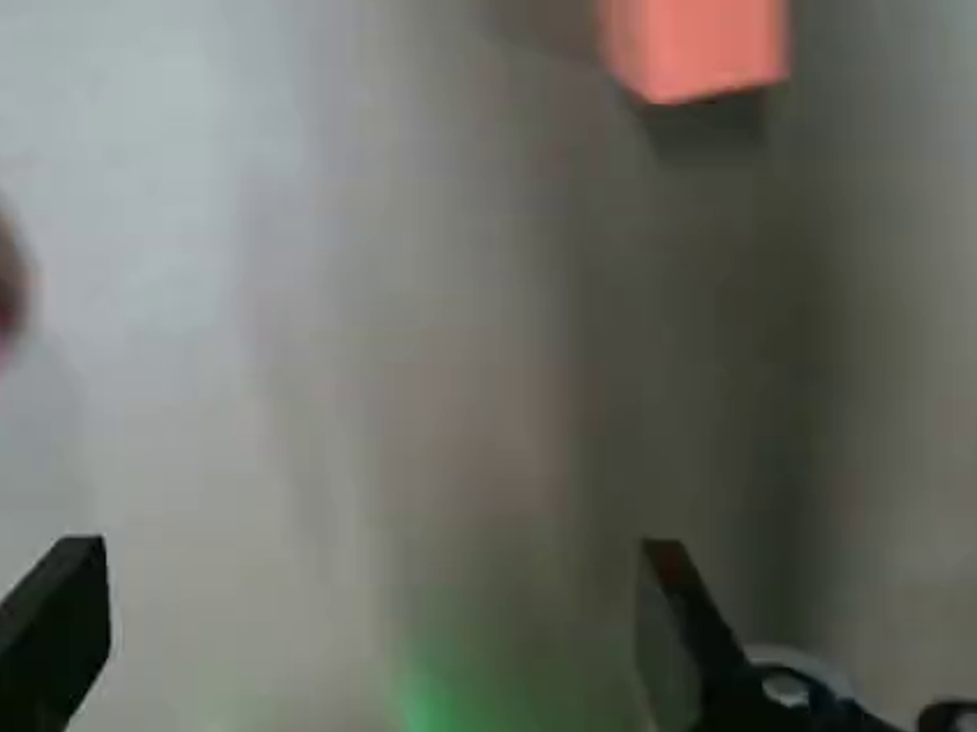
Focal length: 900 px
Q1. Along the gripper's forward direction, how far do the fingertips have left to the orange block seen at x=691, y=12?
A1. roughly 25.0 centimetres

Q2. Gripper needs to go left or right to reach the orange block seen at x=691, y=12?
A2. right

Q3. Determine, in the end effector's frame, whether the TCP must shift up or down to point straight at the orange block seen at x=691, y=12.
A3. up

